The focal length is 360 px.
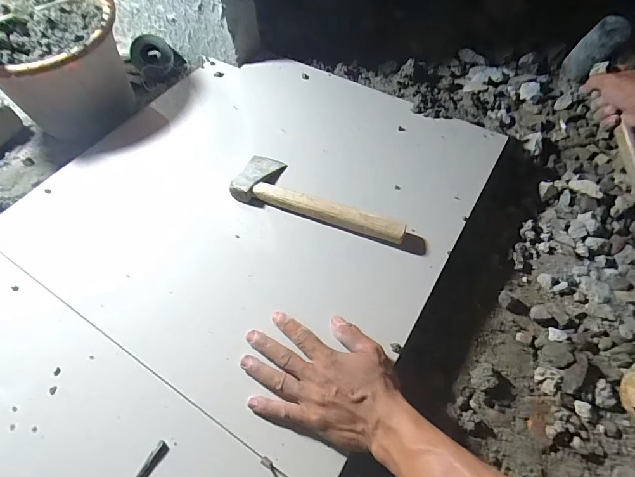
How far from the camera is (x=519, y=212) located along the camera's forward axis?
59.0cm

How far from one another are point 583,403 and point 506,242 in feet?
0.767

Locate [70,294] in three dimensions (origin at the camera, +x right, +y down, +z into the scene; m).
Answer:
(-0.318, 0.071, 0.467)

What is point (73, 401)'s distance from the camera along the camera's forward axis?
0.401m

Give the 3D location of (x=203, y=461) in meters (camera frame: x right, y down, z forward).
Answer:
(-0.118, 0.229, 0.373)

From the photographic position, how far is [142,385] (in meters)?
0.412

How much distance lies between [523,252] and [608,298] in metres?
0.120

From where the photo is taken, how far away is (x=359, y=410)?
1.201 ft

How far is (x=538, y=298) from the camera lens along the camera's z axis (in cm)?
51.3

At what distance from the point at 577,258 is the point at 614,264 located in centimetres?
4.5

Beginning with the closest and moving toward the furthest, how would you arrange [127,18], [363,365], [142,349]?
1. [363,365]
2. [142,349]
3. [127,18]

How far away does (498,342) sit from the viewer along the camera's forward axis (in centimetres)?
48.2

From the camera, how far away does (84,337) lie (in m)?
0.438

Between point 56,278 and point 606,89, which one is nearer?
point 56,278

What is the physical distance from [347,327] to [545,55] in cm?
71.7

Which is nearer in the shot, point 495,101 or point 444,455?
point 444,455

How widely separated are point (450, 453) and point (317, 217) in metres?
0.321

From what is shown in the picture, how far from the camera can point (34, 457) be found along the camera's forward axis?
369mm

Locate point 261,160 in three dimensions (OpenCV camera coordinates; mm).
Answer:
(-91, -126, 585)

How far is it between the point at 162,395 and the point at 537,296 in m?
0.507

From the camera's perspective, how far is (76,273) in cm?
48.4

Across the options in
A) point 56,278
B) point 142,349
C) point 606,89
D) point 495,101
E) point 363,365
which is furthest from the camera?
point 495,101

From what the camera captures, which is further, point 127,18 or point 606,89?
point 127,18
